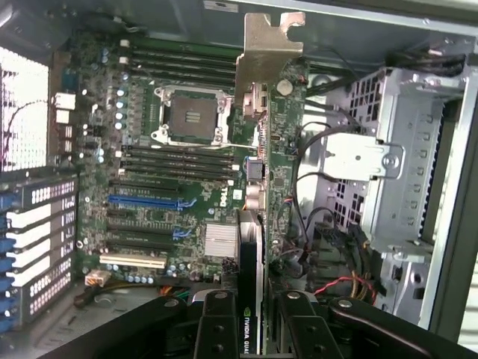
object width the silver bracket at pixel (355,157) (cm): 4.8
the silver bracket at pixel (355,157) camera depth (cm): 31.4
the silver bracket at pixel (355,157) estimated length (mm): 86
